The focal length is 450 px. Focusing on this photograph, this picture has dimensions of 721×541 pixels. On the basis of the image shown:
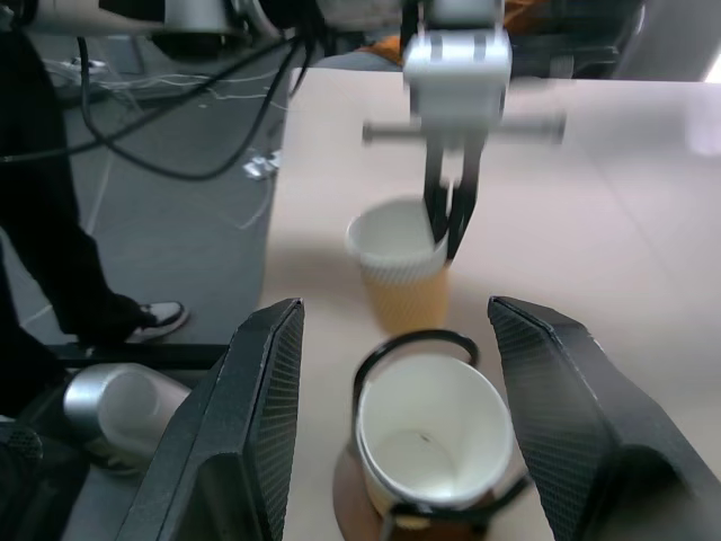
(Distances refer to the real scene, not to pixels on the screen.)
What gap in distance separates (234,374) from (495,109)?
0.629 feet

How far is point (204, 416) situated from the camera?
6.4 centimetres

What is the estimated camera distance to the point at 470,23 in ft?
0.695

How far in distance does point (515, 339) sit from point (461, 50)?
16.1 cm

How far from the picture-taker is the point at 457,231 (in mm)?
273

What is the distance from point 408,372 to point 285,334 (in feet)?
0.512

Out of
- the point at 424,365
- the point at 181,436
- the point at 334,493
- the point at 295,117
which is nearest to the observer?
the point at 181,436

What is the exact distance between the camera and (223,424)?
62 mm

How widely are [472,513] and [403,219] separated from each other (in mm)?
181

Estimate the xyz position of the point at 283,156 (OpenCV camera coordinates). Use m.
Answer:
(-0.086, -0.140, 0.536)

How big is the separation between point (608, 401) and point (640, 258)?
0.448 m

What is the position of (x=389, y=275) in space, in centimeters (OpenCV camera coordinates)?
(2.1, 0.2, 27.8)

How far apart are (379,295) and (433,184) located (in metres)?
0.081

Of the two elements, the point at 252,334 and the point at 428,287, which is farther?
the point at 428,287

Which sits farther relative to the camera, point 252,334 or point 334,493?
point 334,493

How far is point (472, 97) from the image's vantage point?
0.208m

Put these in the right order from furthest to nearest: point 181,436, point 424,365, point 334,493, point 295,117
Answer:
1. point 295,117
2. point 334,493
3. point 424,365
4. point 181,436

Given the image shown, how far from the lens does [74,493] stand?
35.3cm

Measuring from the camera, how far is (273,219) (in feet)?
1.520

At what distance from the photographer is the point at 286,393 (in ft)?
0.257

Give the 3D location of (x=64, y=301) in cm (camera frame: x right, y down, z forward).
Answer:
(-69.3, 7.0, 105.4)

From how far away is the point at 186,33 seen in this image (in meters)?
0.278

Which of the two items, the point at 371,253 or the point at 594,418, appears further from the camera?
the point at 371,253
